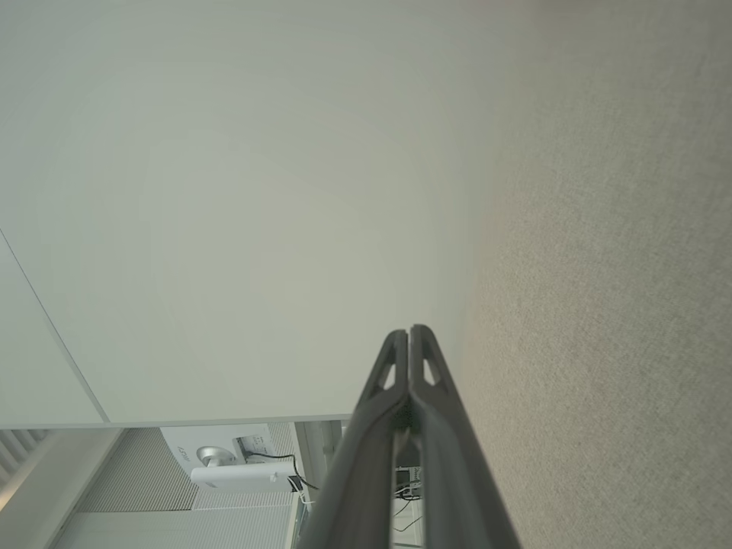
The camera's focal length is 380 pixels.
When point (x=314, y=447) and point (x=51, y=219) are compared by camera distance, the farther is point (x=314, y=447).
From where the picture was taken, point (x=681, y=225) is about 0.145 meters away.
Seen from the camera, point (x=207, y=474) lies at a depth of 1.252 meters.
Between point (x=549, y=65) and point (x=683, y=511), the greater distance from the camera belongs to point (x=549, y=65).
